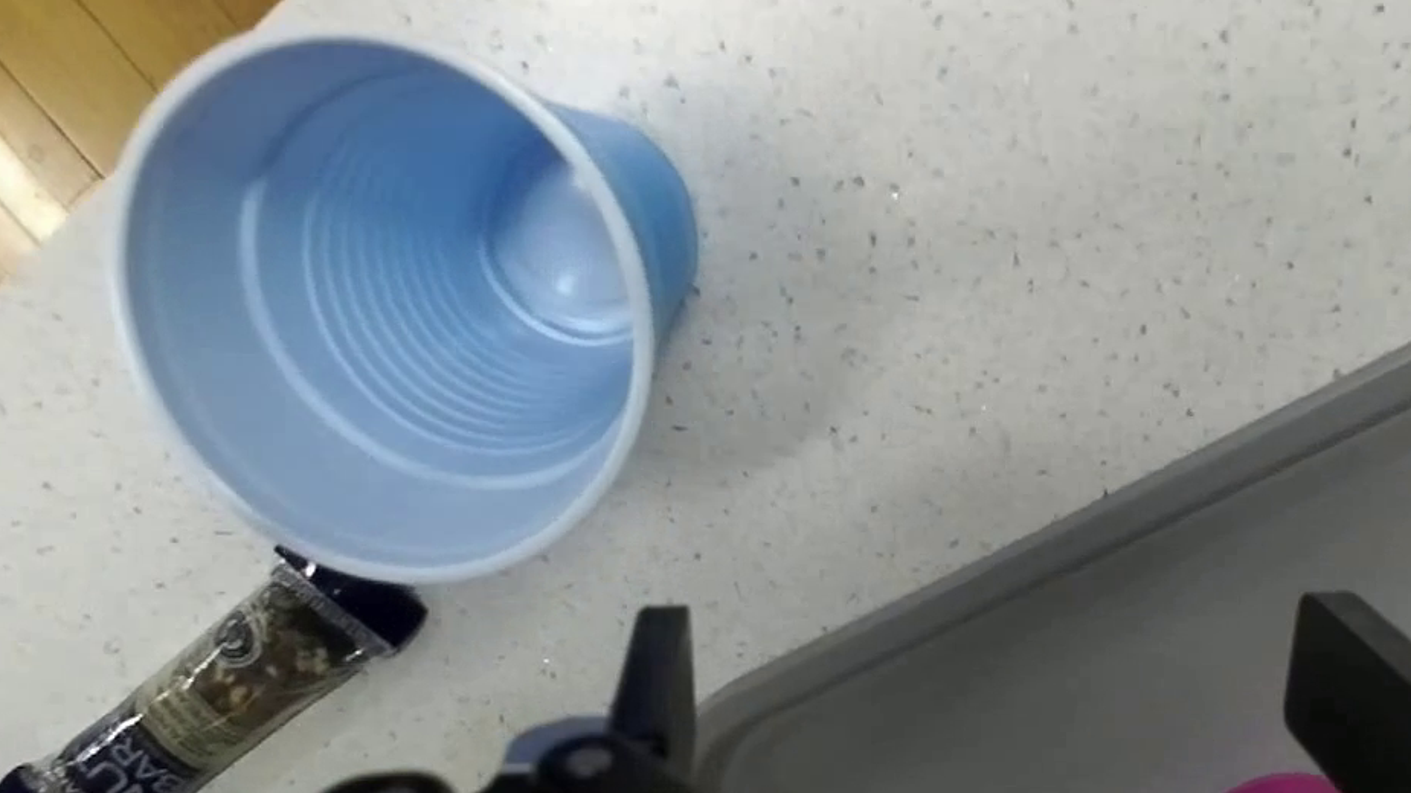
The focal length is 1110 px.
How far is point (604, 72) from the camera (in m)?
0.275
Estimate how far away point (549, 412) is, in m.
0.252
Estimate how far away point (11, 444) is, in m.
0.334
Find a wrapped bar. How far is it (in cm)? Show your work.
Pixel: (217, 705)
Edges: (172, 661), (245, 753)
Apparent size = √((245 − 172)² + (753 − 661)²) = 117 px
Actual size ≈ 3.6 cm
Depth = focal length × actual size ÷ apparent size = 1110 × 3.6 ÷ 117 = 34.2 cm
